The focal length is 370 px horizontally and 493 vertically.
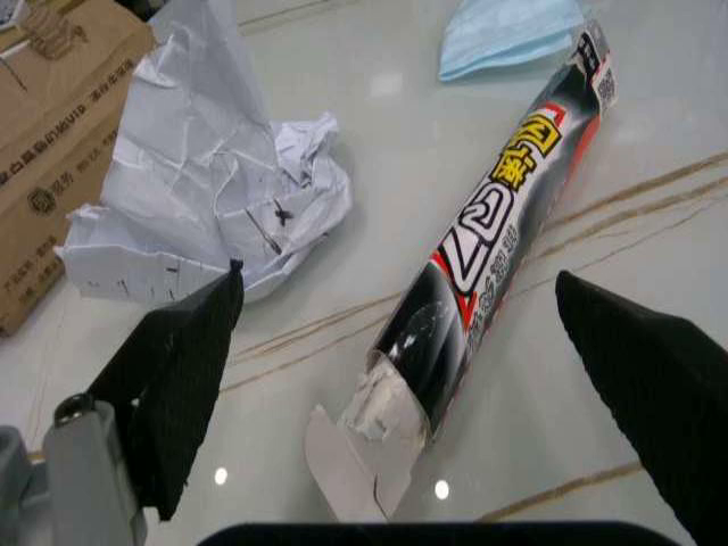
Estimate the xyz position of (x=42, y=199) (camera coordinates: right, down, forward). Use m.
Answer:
(-0.188, -0.032, 0.215)

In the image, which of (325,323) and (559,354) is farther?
(325,323)

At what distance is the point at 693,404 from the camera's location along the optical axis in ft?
0.234

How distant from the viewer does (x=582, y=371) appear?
121mm

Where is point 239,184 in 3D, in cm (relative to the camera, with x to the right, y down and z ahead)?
(-4.9, -2.7, 14.8)

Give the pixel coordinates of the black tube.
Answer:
(489,228)

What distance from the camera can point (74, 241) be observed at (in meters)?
0.142

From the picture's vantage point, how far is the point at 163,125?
0.445ft

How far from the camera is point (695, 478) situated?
7.2 centimetres

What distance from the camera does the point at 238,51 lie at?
0.138m

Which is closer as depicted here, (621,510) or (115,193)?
(621,510)

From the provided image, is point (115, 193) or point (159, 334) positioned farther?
point (115, 193)

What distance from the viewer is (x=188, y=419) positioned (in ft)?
0.280

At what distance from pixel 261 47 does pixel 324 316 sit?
0.870 ft

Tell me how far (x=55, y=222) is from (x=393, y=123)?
208mm

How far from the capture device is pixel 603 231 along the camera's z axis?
5.88 inches

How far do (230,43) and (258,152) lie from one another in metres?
0.031

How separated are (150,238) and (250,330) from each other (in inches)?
1.88
